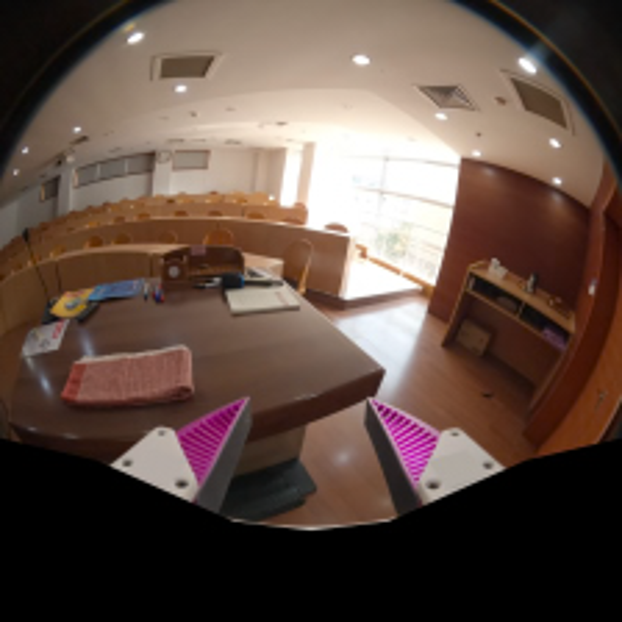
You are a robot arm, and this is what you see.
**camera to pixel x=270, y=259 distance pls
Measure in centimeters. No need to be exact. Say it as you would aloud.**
two hundred eleven centimetres

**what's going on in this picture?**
a gripper with two magenta-lined fingers is in front of a brown desk with a folded towel and other items on it, in a lecture hall with curved rows of seats.

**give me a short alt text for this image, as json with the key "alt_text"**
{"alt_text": "fisheye view of a lecture hall with a brown desk in front, curved rows of seats behind it and a bright window"}

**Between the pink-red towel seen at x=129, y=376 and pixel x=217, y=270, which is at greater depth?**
pixel x=217, y=270

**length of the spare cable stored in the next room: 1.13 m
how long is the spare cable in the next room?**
the spare cable is 1.13 m long.

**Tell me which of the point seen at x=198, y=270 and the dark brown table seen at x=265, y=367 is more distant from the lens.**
the point seen at x=198, y=270

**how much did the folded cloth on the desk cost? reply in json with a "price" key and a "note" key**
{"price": null, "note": "can't tell the price from a photo"}

